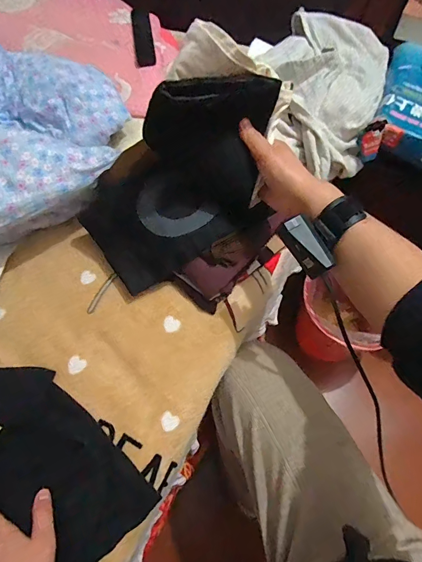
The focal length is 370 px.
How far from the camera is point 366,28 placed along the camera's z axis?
2.132ft

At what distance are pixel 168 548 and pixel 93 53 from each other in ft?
3.416

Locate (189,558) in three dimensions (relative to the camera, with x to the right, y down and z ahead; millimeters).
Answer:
(-47, 613, 818)

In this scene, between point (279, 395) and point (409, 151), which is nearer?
point (279, 395)

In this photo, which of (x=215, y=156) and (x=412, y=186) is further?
(x=412, y=186)

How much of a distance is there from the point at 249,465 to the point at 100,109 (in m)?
0.600

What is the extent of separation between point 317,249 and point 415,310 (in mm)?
112

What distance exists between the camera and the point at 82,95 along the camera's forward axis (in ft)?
1.996

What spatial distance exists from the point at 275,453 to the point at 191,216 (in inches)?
13.51

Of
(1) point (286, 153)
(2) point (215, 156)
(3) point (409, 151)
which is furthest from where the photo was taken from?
(3) point (409, 151)

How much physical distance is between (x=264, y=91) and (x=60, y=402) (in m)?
0.455

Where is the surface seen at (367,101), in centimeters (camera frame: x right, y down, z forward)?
(26.6, -30.5, 63.2)

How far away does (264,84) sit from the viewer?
42.3cm

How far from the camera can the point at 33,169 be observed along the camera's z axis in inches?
18.45

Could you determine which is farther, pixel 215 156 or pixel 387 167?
pixel 387 167

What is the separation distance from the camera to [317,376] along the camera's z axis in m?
1.031

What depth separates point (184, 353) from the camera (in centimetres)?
52.3

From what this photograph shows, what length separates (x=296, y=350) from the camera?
103.8 centimetres

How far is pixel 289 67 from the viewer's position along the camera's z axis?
59.0cm

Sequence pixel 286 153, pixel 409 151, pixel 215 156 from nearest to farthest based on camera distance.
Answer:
pixel 286 153, pixel 215 156, pixel 409 151

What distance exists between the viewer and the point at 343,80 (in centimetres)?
62.9

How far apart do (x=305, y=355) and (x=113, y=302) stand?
2.180 ft

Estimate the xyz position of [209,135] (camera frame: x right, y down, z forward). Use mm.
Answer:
(-2, -191, 487)
